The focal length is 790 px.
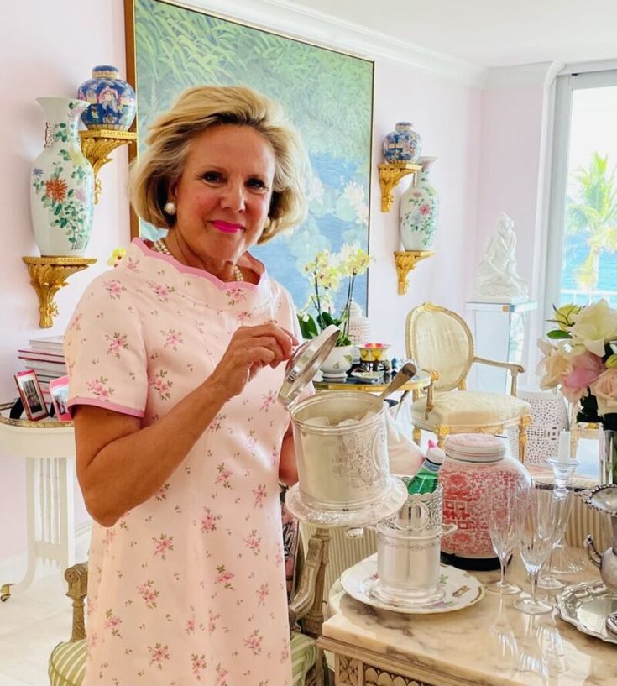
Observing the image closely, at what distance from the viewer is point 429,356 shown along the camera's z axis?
478 centimetres

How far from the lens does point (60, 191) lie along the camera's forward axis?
2.90 metres

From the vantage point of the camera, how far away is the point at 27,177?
2.97 metres

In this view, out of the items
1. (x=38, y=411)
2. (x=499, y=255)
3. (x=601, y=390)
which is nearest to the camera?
(x=601, y=390)

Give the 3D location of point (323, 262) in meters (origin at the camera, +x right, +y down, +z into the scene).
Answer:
(0.07, -0.39, 3.85)

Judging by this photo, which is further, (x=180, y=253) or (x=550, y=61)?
(x=550, y=61)

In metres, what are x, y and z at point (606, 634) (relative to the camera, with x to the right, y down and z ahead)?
(0.43, 0.42, 1.14)

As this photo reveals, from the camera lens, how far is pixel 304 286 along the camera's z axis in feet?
14.4

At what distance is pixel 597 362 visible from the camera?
122 cm

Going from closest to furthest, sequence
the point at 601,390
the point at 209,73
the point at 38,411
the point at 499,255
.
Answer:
1. the point at 601,390
2. the point at 38,411
3. the point at 209,73
4. the point at 499,255

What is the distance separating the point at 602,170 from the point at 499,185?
74cm

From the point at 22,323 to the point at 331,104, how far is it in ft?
7.70

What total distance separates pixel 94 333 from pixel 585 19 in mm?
4261

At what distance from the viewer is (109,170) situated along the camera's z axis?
331 centimetres

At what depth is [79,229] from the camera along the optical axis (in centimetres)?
296

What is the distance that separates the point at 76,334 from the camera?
1115 mm

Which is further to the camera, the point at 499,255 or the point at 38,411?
the point at 499,255

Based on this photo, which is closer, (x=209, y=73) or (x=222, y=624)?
(x=222, y=624)

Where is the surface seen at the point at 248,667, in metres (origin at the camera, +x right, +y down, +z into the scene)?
(-0.10, 0.52, 1.25)

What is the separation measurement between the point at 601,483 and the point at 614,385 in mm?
220

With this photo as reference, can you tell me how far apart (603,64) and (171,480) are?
543cm

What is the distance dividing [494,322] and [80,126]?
10.7 ft

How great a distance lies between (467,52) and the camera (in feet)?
17.4
